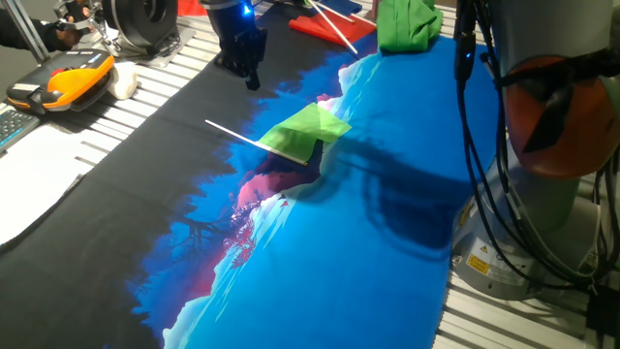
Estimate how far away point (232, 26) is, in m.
0.712
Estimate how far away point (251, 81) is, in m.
0.812
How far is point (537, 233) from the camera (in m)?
0.646
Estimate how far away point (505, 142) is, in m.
0.543
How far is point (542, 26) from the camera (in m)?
0.455
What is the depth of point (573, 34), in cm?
44.4
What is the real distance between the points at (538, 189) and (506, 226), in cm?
15.1
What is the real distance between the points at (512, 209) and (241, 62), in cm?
50.1
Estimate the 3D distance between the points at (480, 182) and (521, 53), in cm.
28.3
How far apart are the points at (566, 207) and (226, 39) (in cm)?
57.9
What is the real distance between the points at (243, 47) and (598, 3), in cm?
50.9
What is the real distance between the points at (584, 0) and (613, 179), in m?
0.198
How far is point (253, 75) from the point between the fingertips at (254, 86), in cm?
2.2
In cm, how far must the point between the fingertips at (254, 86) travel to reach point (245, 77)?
4.1
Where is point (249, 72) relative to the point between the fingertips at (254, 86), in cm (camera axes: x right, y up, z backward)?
-0.3, 1.8, 4.3
